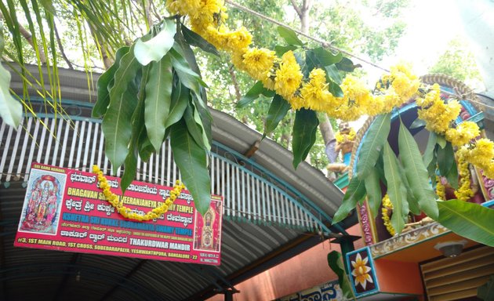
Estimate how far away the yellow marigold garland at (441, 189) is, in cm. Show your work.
Edges: (439, 176), (441, 200)
Physical size: about 29.5 cm
Apparent size = sqrt((441 - 439)^2 + (200 - 176)^2) = 24 px
Focal length: about 420 px
Depth = focal length * physical size / apparent size = 420 * 29.5 / 24 = 516.2 cm
